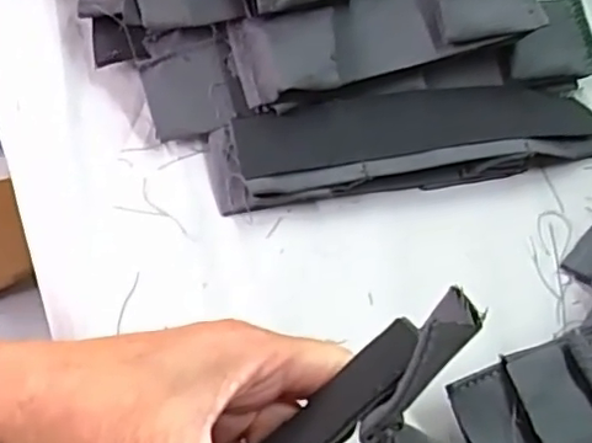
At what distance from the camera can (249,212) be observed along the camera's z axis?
33.1 cm

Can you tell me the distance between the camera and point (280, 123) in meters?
0.342

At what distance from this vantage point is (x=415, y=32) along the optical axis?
13.88 inches

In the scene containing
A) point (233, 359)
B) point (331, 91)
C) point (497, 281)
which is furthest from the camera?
point (331, 91)

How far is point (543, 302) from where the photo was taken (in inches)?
12.34

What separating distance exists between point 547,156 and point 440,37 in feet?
0.262

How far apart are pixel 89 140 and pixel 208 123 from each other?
6.0cm

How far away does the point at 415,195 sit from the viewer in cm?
34.3

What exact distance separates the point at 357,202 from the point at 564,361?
0.120 m

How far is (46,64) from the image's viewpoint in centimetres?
38.0

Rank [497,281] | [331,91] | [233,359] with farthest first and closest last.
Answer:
[331,91]
[497,281]
[233,359]

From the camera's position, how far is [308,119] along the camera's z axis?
0.344 m

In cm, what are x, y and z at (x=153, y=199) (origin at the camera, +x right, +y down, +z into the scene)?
(-6.8, -1.0, 33.5)

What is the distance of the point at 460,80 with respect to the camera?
1.185 ft

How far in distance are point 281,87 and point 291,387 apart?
0.504ft

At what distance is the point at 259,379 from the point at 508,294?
0.141 meters

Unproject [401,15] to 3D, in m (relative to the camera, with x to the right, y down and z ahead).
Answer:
(0.053, -0.104, 0.357)

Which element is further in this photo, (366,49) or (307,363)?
(366,49)

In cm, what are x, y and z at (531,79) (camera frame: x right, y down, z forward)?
(12.4, -7.5, 37.1)

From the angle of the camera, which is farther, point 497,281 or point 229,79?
point 229,79

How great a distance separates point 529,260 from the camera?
31.9 cm
